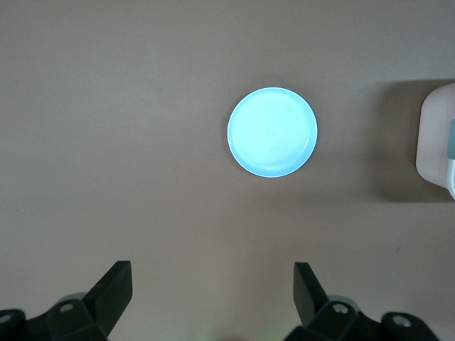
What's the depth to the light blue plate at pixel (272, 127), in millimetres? 580 millimetres, roughly.
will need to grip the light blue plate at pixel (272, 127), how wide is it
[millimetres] About 184 millimetres across.
